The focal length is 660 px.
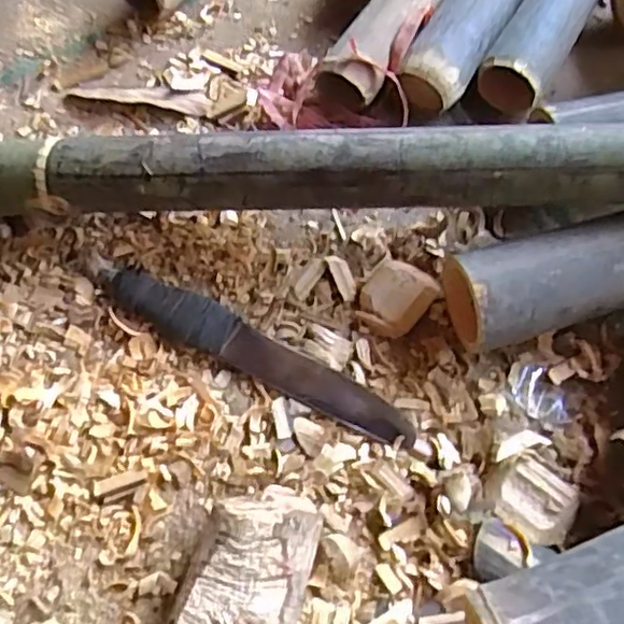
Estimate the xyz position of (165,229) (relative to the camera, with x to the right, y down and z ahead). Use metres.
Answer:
(-0.121, -0.070, 0.550)

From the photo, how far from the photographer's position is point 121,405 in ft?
1.653

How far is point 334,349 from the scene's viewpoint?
513 mm

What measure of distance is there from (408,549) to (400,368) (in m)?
0.126

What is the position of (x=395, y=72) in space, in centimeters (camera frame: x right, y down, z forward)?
(7.4, -21.1, 55.8)

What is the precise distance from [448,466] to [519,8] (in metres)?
0.407

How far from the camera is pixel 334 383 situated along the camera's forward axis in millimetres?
502

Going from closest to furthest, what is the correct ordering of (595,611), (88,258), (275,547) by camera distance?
(595,611), (275,547), (88,258)

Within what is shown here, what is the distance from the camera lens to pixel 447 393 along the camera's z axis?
1.658ft

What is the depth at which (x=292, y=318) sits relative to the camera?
0.529m

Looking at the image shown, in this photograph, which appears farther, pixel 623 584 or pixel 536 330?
pixel 536 330

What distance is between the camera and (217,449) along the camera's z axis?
499 millimetres

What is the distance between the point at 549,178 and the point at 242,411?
0.923ft

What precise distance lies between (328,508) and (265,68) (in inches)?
15.44

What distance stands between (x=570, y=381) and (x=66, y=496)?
376 mm

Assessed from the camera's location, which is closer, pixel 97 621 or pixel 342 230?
pixel 97 621

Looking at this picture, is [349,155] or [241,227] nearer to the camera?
[349,155]

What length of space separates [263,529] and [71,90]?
428 mm

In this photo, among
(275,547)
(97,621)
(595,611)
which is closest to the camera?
(595,611)

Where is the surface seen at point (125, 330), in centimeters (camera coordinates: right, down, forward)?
(-14.4, 1.3, 52.5)

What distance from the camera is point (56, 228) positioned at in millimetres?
555

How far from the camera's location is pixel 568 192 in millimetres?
463

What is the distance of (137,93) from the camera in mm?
594
